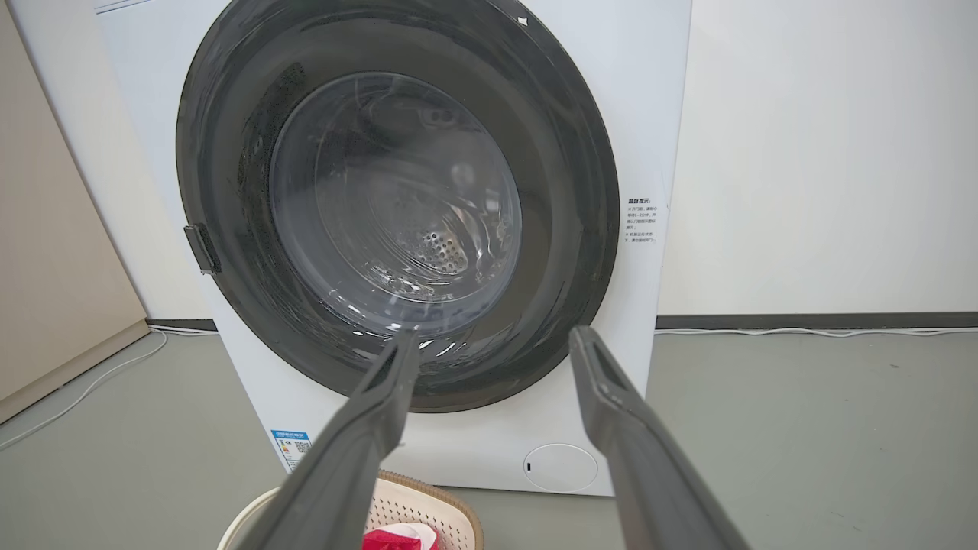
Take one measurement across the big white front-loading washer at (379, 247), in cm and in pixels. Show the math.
Real size ≈ 54.4 cm
Opposite edges: (186, 247), (663, 247)
Apparent size = 663 − 186 = 477 px
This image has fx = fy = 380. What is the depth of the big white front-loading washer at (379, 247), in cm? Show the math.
Depth = focal length × real size ÷ apparent size = 380 × 54.4 ÷ 477 = 43.3 cm
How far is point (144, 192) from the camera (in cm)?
100.1
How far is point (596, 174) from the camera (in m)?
0.331
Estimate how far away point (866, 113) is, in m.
0.754
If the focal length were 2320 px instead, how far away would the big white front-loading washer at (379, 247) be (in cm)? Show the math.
Depth = focal length × real size ÷ apparent size = 2320 × 54.4 ÷ 477 = 264.6 cm
